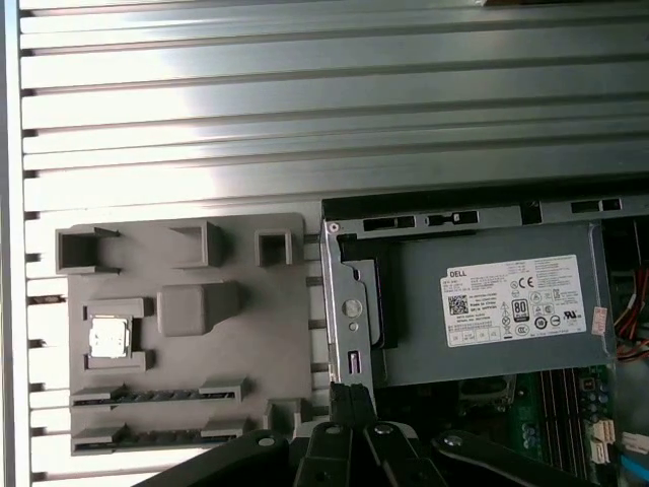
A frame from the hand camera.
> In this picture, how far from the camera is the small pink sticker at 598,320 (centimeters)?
21.8 cm
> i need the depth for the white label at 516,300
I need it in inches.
8.6 in
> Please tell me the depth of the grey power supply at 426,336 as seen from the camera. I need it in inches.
8.5 in
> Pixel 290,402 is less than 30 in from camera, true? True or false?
true
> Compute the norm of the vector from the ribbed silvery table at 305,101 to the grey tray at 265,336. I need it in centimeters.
22.5 cm
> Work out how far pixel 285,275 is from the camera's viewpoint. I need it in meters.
0.370 m
